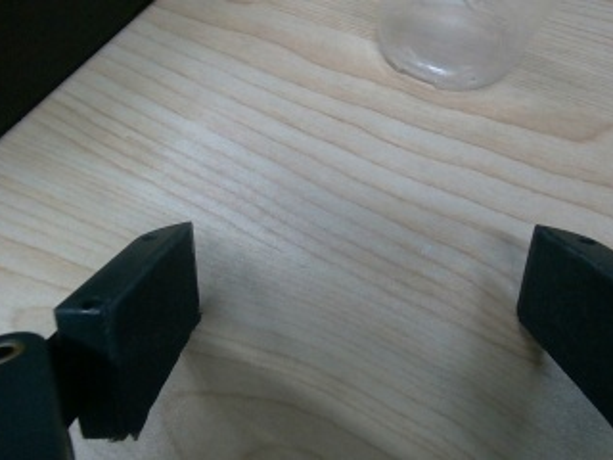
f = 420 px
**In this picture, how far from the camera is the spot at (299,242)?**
11.0 centimeters.

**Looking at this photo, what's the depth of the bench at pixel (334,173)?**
11.9 centimeters.

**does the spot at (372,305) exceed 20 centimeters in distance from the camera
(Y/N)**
N.

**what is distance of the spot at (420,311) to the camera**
10.0 centimeters.

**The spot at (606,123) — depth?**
12.5 centimeters.

